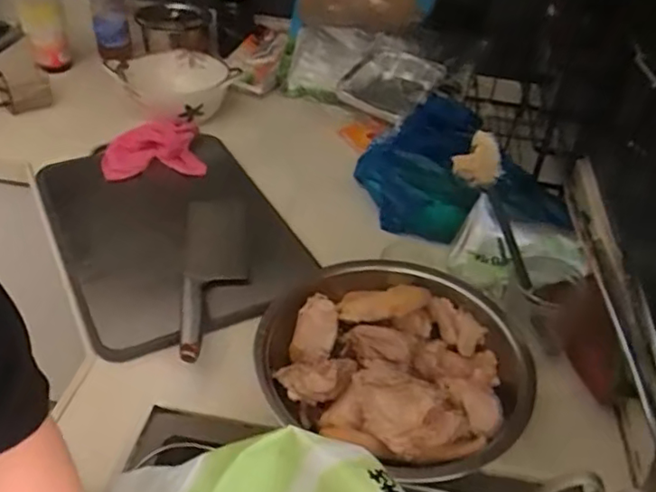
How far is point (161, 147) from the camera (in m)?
0.94
